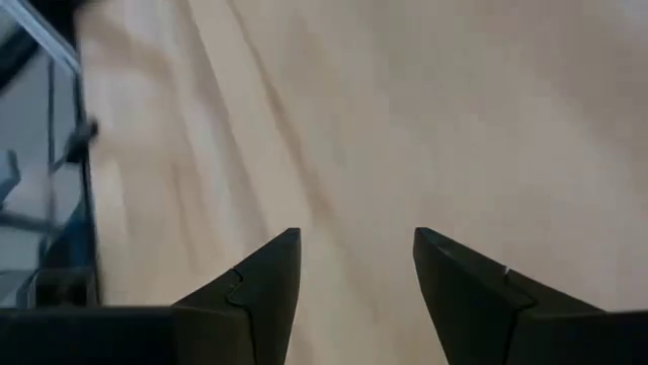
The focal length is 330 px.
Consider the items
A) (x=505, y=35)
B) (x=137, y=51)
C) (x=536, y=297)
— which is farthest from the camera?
(x=137, y=51)

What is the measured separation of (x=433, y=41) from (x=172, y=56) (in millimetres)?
289

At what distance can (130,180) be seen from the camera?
0.336 metres

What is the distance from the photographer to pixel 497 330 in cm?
6.3

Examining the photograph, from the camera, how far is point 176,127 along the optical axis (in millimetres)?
327

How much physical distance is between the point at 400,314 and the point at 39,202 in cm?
44.9

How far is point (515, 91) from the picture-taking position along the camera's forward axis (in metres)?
0.194

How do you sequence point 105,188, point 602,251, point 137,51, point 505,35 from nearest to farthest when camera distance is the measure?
point 602,251 < point 505,35 < point 105,188 < point 137,51

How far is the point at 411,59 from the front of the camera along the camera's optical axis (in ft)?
0.761

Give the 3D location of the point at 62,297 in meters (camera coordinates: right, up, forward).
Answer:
(-0.227, -0.098, 0.277)

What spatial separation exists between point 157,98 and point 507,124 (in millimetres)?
340

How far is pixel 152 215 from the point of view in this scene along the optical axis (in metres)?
0.305

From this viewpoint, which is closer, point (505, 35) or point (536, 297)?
point (536, 297)

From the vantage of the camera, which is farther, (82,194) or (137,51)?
(137,51)

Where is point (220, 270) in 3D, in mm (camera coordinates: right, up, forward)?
(-82, -67, 252)

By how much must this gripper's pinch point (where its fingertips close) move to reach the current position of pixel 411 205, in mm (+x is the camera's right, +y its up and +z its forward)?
(43, 5, 94)

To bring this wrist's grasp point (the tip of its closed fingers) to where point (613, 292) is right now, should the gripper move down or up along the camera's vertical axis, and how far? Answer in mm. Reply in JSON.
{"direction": "down", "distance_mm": 32}

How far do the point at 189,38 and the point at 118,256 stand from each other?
0.795ft

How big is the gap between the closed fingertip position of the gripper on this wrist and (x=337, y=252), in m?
0.109

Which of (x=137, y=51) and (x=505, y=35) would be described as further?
(x=137, y=51)

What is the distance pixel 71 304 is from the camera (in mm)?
276

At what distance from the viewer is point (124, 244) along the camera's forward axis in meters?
0.311

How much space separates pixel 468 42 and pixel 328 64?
10.4cm

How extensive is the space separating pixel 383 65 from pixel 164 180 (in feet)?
0.742

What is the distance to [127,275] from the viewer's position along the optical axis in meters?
0.297

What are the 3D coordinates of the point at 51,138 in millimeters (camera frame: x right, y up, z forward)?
(-371, 61, 435)

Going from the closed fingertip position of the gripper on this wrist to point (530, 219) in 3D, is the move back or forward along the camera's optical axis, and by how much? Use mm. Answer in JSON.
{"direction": "forward", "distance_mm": 64}
